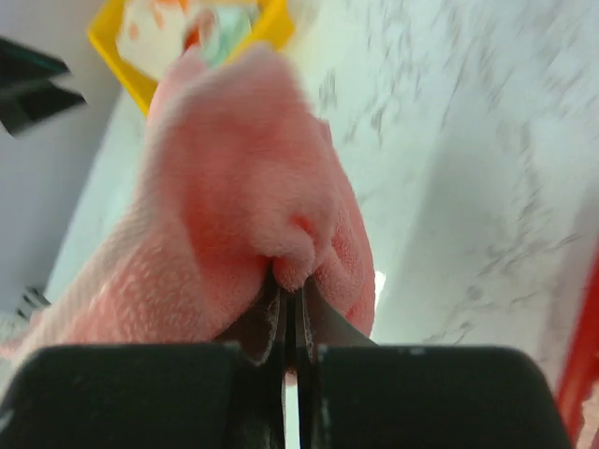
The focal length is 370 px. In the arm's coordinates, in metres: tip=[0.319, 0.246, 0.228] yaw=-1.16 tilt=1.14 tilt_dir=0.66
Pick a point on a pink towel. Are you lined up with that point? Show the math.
Pink towel: at (244, 194)
Going straight down, the gripper lands at: (293, 276)
Error right in the image ≈ 0.009 m (measured parallel to the ground, though from here the point appears left of the landing spot)
Error up in the image ≈ 0.021 m
Image right, in the arm's axes = (cos(yaw), sin(yaw)) = (cos(-1.16), sin(-1.16)) = (0.399, -0.917)
Image up, in the arm's axes = (-sin(yaw), cos(yaw)) = (0.917, 0.399)
Move = error right · image right + error up · image up = 0.009 · (0.399, -0.917) + 0.021 · (0.917, 0.399) = (0.023, 0.000) m
Goal = tip + move = (0.319, 0.246) + (0.023, 0.000) = (0.342, 0.246) m
Length of the move = √(0.023² + 0.000²) = 0.023 m
Lined up (within 0.02 m)? 0.023 ≥ 0.02, so no
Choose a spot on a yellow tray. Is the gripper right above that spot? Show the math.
Yellow tray: at (273, 28)
Going straight down, the gripper lands at: (293, 276)
Error right in the image ≈ -0.143 m
Error up in the image ≈ 0.334 m
Image right, in the arm's axes = (cos(yaw), sin(yaw)) = (cos(-1.16), sin(-1.16)) = (0.399, -0.917)
Image up, in the arm's axes = (-sin(yaw), cos(yaw)) = (0.917, 0.399)
Move = error right · image right + error up · image up = -0.143 · (0.399, -0.917) + 0.334 · (0.917, 0.399) = (0.249, 0.264) m
Goal = tip + move = (0.319, 0.246) + (0.249, 0.264) = (0.568, 0.510) m
Length of the move = √(0.249² + 0.264²) = 0.363 m
Lined up (within 0.02 m)? 0.363 ≥ 0.02, so no
